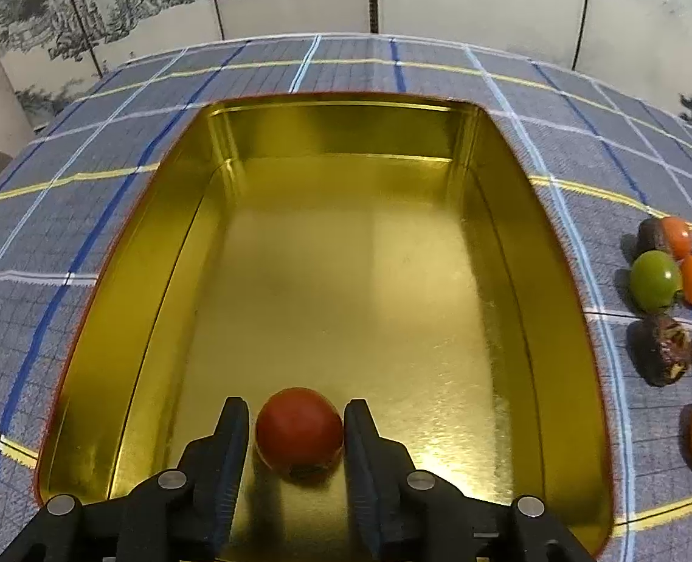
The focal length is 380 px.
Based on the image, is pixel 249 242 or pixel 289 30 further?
pixel 289 30

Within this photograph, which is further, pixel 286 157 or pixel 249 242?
pixel 286 157

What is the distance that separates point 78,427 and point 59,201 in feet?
0.754

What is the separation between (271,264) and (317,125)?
0.332 ft

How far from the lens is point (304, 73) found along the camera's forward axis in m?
0.354

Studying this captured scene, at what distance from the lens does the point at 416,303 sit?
17.3cm

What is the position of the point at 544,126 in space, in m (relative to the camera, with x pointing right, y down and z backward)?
(0.191, -0.147, -0.297)

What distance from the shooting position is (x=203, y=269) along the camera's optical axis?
184 mm

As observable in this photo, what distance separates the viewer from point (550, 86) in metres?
0.375

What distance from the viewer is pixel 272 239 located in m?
0.197

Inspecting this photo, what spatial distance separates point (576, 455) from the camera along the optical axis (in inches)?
3.92

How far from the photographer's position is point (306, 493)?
0.120 metres

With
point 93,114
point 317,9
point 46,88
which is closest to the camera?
point 93,114

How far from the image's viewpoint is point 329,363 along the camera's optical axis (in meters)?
0.154

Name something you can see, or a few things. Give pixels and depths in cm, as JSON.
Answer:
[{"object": "red tomato", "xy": [300, 437], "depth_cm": 9.6}, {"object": "gold tin tray", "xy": [560, 289], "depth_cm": 12.8}]

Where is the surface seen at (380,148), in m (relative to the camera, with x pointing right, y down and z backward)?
(0.025, -0.088, -0.238)

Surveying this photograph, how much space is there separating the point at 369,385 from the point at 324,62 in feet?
1.227

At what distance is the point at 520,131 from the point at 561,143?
42 millimetres
